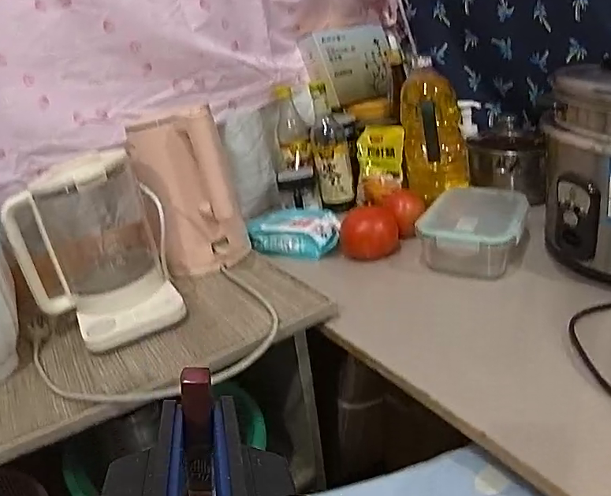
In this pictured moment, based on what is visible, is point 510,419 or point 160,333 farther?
point 160,333

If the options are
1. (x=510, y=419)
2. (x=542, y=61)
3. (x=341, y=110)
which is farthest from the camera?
(x=341, y=110)

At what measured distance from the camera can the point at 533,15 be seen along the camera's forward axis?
77.7 cm

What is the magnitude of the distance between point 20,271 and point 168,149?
263 mm

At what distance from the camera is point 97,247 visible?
0.58 m

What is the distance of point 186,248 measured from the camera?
0.69 meters

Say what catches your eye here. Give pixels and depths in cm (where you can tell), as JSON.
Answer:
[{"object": "clear box", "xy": [473, 232]}, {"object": "pink kettle", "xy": [189, 192], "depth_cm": 66.4}]

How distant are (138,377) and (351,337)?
0.25m

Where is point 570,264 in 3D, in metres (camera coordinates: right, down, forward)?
(0.376, 0.013, 0.615)

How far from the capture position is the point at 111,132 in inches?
30.04

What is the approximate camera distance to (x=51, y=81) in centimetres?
68.0

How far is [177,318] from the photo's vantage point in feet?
1.95

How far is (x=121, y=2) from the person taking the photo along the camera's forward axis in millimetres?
704

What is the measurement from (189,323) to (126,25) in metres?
0.51

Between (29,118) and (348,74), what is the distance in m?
0.64

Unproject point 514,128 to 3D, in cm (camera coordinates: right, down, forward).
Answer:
(39.7, -22.4, 83.8)

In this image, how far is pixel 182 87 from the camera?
825 millimetres

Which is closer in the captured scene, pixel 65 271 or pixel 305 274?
pixel 65 271
